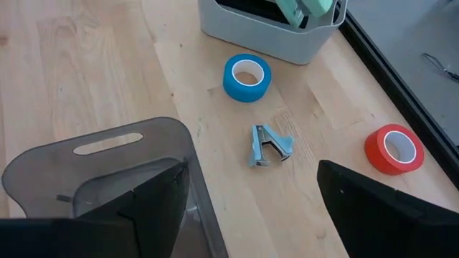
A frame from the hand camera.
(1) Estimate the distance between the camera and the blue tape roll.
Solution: Measured from the camera, the blue tape roll is 31.2 centimeters away.
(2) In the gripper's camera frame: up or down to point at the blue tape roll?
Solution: As shown by the wrist cam, the gripper reaches the blue tape roll in aim by moving up.
